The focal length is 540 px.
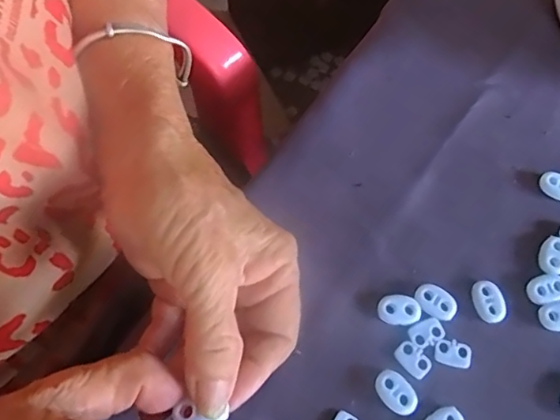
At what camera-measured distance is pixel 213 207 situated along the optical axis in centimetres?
21.8

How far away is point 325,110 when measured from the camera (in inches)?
13.56

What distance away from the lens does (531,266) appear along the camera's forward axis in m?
0.300

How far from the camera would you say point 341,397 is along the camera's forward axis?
270 mm

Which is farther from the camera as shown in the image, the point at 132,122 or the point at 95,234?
the point at 95,234

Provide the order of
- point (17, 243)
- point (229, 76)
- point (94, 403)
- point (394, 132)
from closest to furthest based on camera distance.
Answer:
1. point (94, 403)
2. point (17, 243)
3. point (394, 132)
4. point (229, 76)

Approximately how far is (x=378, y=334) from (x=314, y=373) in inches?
1.55

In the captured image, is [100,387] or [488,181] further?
[488,181]

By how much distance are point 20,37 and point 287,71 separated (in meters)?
0.751

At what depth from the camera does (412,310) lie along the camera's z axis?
0.284 meters

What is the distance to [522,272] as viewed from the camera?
0.980 feet

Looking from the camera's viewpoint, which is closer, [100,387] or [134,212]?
[100,387]

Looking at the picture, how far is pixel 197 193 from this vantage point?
0.709ft

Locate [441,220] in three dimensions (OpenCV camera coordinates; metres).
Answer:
(0.093, 0.006, 0.309)

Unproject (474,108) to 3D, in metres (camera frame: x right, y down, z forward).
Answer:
(0.123, -0.064, 0.338)

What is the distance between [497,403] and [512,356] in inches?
1.01

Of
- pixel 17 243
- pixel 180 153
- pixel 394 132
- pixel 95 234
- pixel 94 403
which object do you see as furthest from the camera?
pixel 394 132

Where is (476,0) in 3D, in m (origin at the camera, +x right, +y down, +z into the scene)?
(0.140, -0.149, 0.377)

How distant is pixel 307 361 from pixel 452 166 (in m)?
0.143

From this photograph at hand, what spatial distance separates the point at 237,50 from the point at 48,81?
0.594 feet

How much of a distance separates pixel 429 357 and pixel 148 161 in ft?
0.564

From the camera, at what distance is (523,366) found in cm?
28.0

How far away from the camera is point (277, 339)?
0.241 meters
